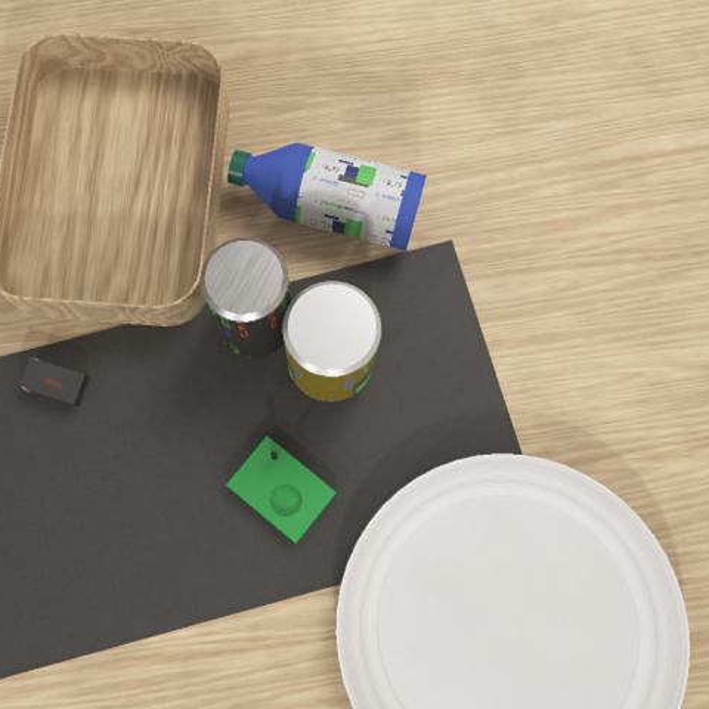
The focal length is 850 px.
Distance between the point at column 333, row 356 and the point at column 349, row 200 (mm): 154
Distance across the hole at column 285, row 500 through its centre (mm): 27
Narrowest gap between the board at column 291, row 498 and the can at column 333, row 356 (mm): 49
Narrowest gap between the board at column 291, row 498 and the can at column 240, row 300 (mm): 70
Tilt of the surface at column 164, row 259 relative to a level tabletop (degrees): 0
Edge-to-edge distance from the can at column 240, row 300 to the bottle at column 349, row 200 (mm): 56
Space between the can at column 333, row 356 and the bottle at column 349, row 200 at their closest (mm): 68
